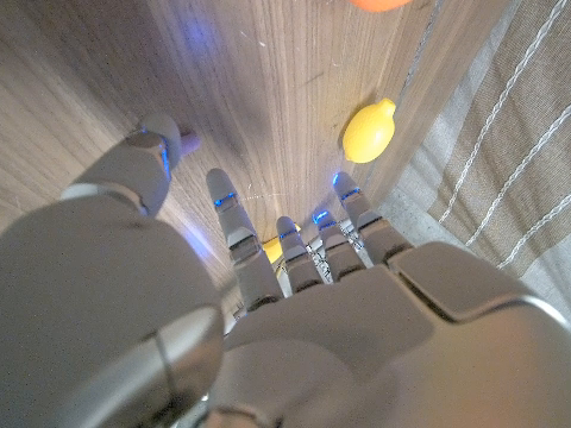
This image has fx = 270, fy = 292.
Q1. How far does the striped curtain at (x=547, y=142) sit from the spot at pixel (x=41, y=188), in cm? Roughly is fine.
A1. The straight-line distance between the spot at pixel (x=41, y=188) and the striped curtain at (x=547, y=142) is 72 centimetres.

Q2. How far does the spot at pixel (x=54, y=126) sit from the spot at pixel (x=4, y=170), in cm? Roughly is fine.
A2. The straight-line distance between the spot at pixel (x=4, y=170) and the spot at pixel (x=54, y=126) is 3 centimetres.

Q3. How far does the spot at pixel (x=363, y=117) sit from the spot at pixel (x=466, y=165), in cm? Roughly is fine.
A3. The straight-line distance between the spot at pixel (x=466, y=165) and the spot at pixel (x=363, y=117) is 50 centimetres.

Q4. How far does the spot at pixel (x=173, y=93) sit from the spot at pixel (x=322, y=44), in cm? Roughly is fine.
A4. The straight-line distance between the spot at pixel (x=322, y=44) and the spot at pixel (x=173, y=93) is 13 centimetres.

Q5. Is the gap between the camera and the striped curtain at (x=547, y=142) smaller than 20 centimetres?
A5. Nope.

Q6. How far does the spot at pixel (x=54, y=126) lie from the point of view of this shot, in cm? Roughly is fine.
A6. Seen from the camera, the spot at pixel (x=54, y=126) lies at a depth of 14 centimetres.

